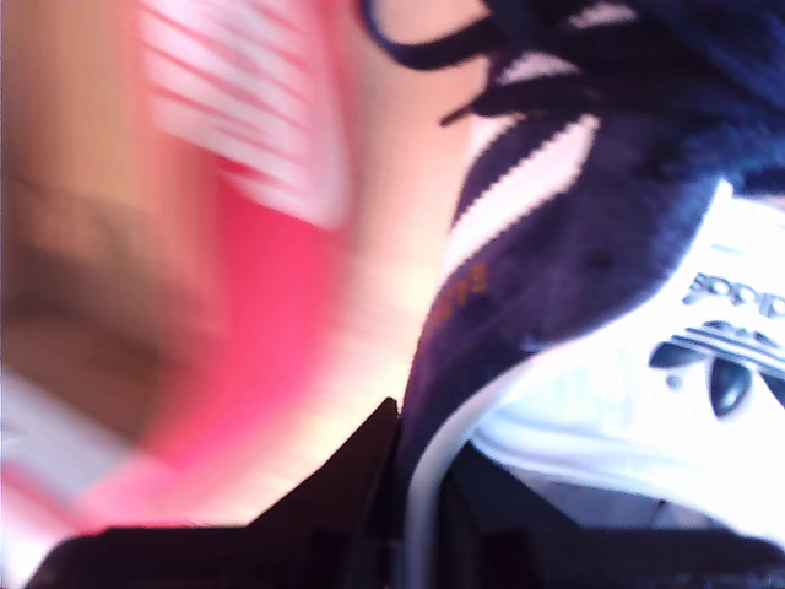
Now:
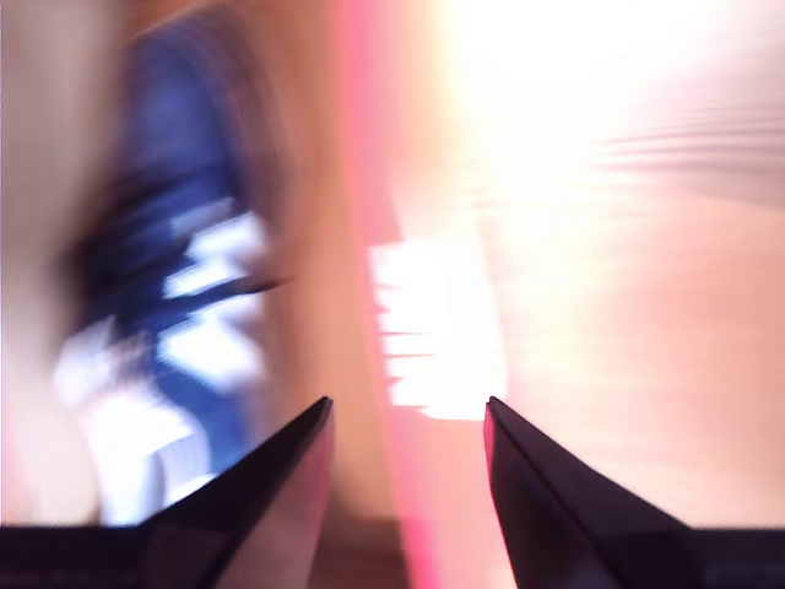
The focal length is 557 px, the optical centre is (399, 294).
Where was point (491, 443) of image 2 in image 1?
on the gripper
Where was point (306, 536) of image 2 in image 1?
on the gripper
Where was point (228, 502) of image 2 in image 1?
on the gripper
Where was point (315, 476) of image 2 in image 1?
on the gripper
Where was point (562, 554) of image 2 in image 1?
on the gripper
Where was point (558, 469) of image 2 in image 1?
on the gripper
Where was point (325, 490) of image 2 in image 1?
on the gripper
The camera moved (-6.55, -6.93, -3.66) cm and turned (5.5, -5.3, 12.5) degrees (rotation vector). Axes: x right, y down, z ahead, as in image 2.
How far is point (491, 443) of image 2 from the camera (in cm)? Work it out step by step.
In image 1: it moves with the camera, so can't triangulate
Depth by eye ≈ 12.1 cm
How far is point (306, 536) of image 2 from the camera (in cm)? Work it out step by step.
In image 1: it moves with the camera, so can't triangulate
Depth by eye ≈ 10.7 cm
